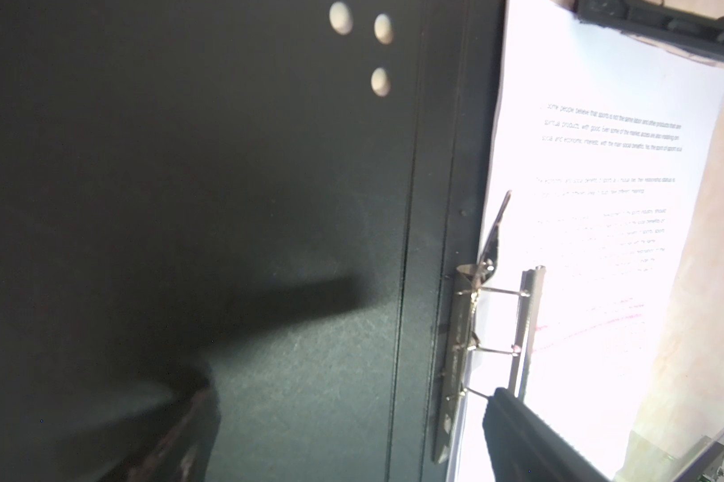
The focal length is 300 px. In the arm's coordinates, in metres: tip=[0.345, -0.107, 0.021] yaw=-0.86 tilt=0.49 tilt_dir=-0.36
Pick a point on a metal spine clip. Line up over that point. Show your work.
Metal spine clip: at (472, 274)
Going straight down, the gripper lands at: (331, 376)
Error right in the image ≈ 0.065 m
Error up in the image ≈ 0.026 m
Image right, in the arm's axes = (cos(yaw), sin(yaw)) = (cos(-0.86), sin(-0.86)) = (0.652, -0.758)
Image up, in the arm's axes = (-sin(yaw), cos(yaw)) = (0.758, 0.652)
Move = error right · image right + error up · image up = 0.065 · (0.652, -0.758) + 0.026 · (0.758, 0.652) = (0.062, -0.032) m
New position = tip + move = (0.345, -0.107) + (0.062, -0.032) = (0.407, -0.139) m
Distance to move = √(0.062² + (-0.032)²) = 0.070 m
Lined up already (within 0.02 m)? 0.070 ≥ 0.02, so no
